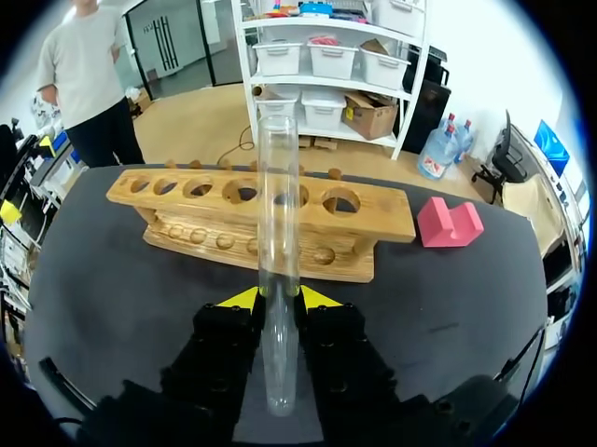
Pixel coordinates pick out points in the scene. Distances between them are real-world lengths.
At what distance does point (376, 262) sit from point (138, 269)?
0.253m

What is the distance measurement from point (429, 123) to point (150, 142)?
2.804m

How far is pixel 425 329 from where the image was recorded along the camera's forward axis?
12.9cm

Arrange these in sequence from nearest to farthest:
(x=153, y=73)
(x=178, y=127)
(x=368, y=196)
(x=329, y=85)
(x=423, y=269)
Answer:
(x=368, y=196) < (x=423, y=269) < (x=329, y=85) < (x=178, y=127) < (x=153, y=73)

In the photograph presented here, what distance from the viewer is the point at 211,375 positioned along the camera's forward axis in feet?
0.147

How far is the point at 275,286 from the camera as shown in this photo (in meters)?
0.093

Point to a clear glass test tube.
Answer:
(278, 232)

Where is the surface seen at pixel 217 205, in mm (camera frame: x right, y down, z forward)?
(-39, -7, 109)

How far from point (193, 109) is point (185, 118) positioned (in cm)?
25.0

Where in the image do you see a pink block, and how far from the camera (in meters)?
(451, 222), 0.150 meters

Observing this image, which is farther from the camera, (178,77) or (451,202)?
(178,77)

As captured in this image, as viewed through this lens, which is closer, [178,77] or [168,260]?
[168,260]

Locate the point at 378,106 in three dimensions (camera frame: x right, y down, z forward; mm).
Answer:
(629, -755, 1084)

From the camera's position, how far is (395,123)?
50.41 inches

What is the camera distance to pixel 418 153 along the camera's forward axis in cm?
141.4

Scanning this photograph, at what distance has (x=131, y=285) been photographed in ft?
0.521

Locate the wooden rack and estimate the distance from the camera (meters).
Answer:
[239, 213], 0.104 meters

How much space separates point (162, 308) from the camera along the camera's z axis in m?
0.149

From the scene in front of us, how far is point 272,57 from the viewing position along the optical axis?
898mm

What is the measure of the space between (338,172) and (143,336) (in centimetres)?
23.4
